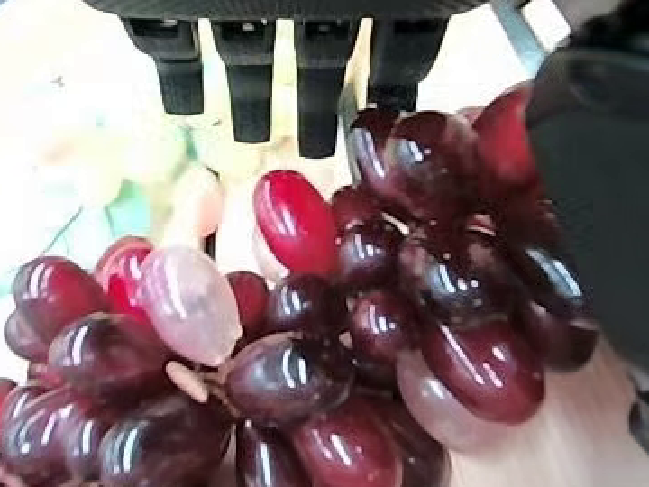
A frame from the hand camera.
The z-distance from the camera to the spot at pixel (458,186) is 11.0 centimetres.
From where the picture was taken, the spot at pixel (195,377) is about 12.1 centimetres away.
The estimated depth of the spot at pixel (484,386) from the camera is 9.7 centimetres.
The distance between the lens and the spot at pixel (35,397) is 12.8 centimetres.
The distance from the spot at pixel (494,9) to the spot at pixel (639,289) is 14.8 centimetres.
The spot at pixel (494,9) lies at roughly 19.5 centimetres from the camera.
